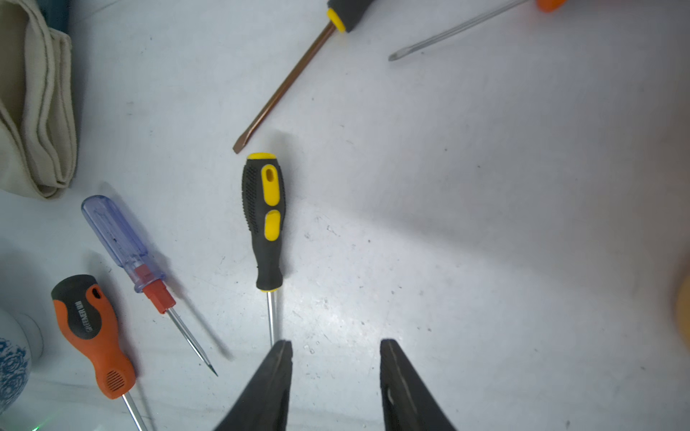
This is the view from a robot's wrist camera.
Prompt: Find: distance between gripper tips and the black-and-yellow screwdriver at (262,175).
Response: 9.8 cm.

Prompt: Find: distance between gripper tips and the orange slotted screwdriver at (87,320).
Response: 22.5 cm.

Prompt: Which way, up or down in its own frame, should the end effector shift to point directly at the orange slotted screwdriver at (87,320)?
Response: Down.

